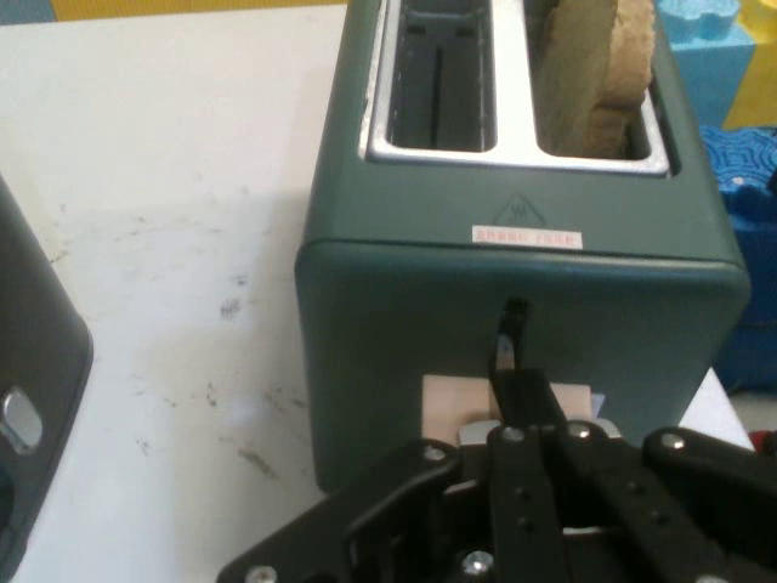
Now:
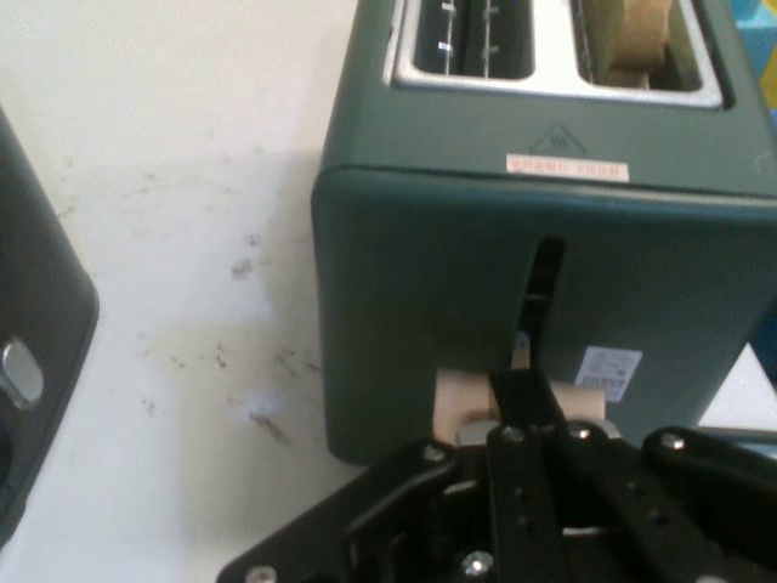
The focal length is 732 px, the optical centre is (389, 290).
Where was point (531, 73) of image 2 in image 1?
[493, 146]
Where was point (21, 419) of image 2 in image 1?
[21, 464]
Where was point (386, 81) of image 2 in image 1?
[362, 156]
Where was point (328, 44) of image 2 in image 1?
[310, 83]
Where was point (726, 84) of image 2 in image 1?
[673, 150]
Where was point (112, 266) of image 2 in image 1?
[105, 308]
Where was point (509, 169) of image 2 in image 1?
[474, 239]
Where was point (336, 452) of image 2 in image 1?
[323, 486]
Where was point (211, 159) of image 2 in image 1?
[199, 200]
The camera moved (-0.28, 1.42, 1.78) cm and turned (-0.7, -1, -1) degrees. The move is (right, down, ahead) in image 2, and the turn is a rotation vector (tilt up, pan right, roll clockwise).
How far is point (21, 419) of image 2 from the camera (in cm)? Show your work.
Same point in image 1: (21, 464)
Lens distortion: small
Corrected for the turn = (21, 464) rotated by (0.7, 1, 1) degrees = (35, 447)
Parallax in y = 447 - 419 = 28 px
Pixels from centre = 447 - 290 = 157 px
Depth = (focal length * move down - pixels from centre * move ahead) / parallax = (732 * 1.42 - 157 * 1.78) / 28 = (1039.44 - 279.46) / 28 = 759.98 / 28 = 27.1 cm
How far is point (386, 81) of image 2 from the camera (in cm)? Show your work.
Same point in image 1: (362, 156)
Lens distortion: small
Corrected for the turn = (362, 156) rotated by (0.7, 1, 1) degrees = (377, 146)
Parallax in y = 146 - 81 = 65 px
Pixels from centre = 146 - 290 = -144 px
Depth = (focal length * move down - pixels from centre * move ahead) / parallax = (732 * 1.42 - (-144) * 1.78) / 65 = (1039.44 - (-256.32)) / 65 = 1295.76 / 65 = 19.9 cm
